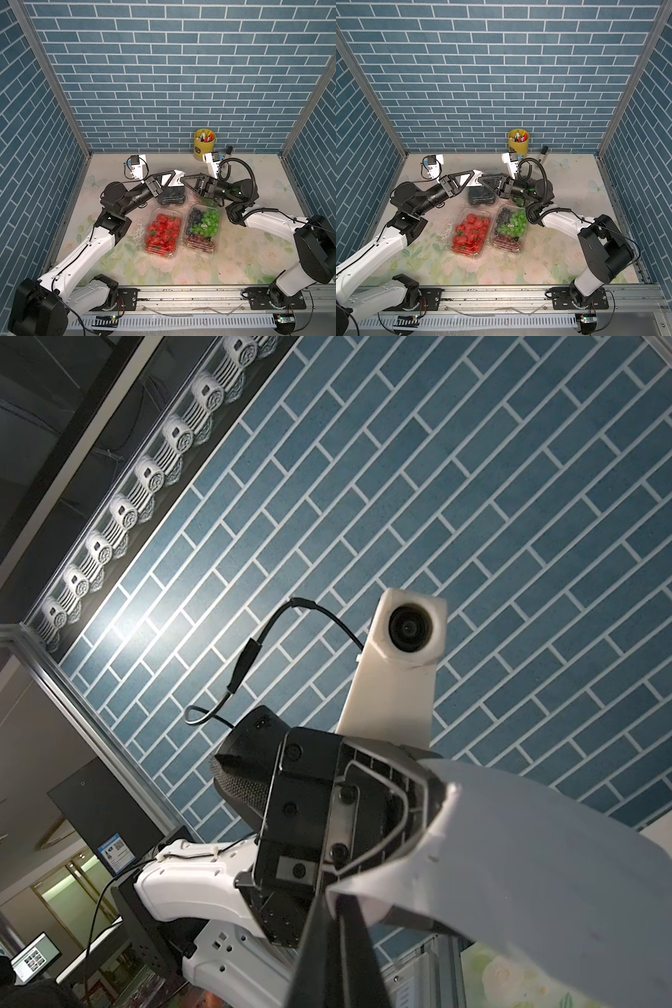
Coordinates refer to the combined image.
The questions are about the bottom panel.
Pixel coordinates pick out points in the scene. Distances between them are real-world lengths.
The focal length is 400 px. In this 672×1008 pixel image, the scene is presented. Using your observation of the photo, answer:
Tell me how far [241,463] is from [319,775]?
23.89 inches

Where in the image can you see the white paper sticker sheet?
(586,866)

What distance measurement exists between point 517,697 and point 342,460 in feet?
1.42

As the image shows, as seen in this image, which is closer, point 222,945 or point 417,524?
point 222,945

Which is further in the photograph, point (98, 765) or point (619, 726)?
point (98, 765)

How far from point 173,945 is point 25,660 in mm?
630

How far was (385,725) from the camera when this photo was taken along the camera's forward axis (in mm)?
202

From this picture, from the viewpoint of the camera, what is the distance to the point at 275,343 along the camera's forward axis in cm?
61.6

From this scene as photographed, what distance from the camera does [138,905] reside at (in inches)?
14.87

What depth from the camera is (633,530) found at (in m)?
0.57

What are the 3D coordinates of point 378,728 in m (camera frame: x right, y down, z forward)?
(0.022, 0.027, 0.203)

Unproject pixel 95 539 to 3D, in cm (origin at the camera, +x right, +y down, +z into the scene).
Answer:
(-43.3, -22.2, 71.8)

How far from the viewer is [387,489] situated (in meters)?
0.62

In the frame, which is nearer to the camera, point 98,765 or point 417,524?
point 417,524

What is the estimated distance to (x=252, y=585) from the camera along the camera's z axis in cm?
67.5

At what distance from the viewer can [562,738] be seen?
2.030 ft

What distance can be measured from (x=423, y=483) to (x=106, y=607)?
588 millimetres

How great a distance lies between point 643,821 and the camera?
609 millimetres
